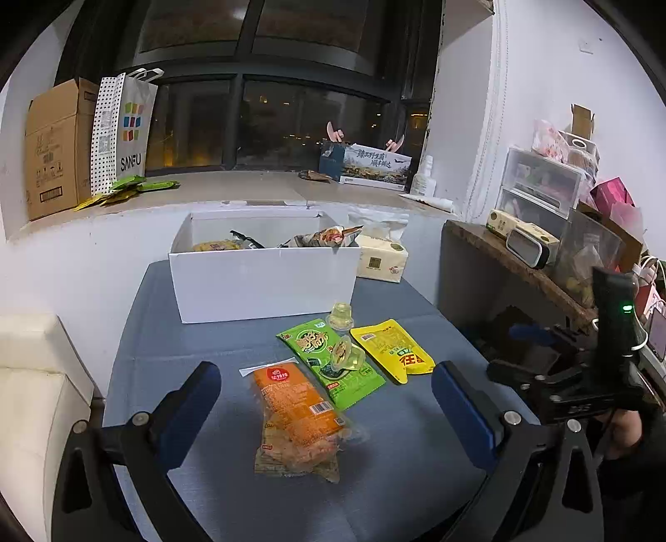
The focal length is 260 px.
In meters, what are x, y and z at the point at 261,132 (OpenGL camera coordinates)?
(-0.273, 0.638, -0.880)

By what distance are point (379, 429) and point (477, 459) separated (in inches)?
8.65

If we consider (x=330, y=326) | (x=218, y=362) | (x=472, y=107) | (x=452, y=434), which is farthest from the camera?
(x=472, y=107)

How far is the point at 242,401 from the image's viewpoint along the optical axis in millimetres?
260

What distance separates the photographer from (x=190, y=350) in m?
0.305

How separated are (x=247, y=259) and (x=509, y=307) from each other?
131.9 centimetres

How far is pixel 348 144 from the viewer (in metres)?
0.803

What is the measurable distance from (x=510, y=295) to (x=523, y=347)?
0.285m

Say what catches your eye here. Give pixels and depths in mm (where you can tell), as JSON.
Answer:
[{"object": "desk", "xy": [396, 491], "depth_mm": 190}, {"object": "yellow pouch", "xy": [396, 350], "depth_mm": 342}, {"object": "clear jelly cup", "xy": [345, 358]}, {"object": "orange packet", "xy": [295, 412], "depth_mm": 229}, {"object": "white box", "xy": [266, 284], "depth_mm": 357}]

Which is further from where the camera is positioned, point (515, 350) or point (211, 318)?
point (515, 350)

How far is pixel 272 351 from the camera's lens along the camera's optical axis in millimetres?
335

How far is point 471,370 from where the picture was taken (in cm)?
34.9

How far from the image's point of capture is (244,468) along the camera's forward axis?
0.193 metres

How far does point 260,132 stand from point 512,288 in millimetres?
1400

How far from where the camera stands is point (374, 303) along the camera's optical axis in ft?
1.546

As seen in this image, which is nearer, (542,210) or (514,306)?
(542,210)

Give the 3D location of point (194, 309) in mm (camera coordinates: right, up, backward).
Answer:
(-196, -29, -337)

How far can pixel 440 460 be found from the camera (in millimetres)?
222
